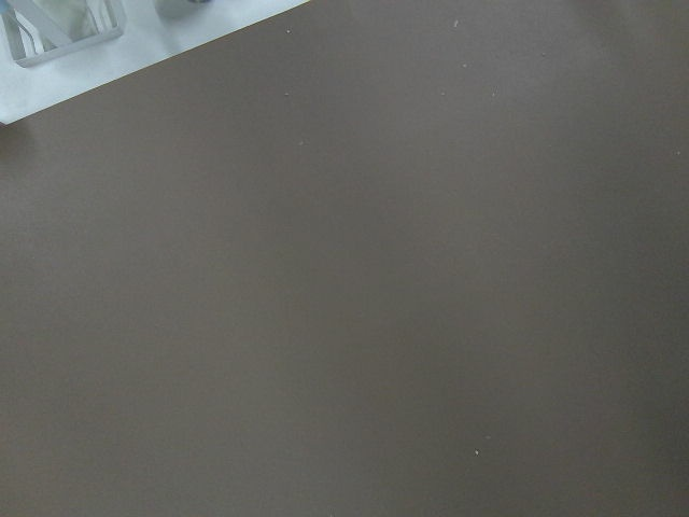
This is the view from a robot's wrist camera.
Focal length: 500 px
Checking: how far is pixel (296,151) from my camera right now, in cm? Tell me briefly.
The range from the camera to pixel (296,151) is 47.0 centimetres.
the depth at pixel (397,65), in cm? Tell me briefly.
In this image, the depth of pixel (397,65) is roughly 47.7 centimetres.
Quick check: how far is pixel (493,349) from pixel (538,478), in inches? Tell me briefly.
distance from pixel (493,349) to pixel (538,478) is roughly 4.6 inches
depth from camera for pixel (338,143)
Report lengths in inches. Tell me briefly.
The distance from the camera to pixel (338,143) is 18.5 inches.
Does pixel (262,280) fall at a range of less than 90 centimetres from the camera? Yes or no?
Yes
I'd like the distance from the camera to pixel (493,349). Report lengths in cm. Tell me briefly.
Pixel (493,349) is at a depth of 44.9 centimetres.
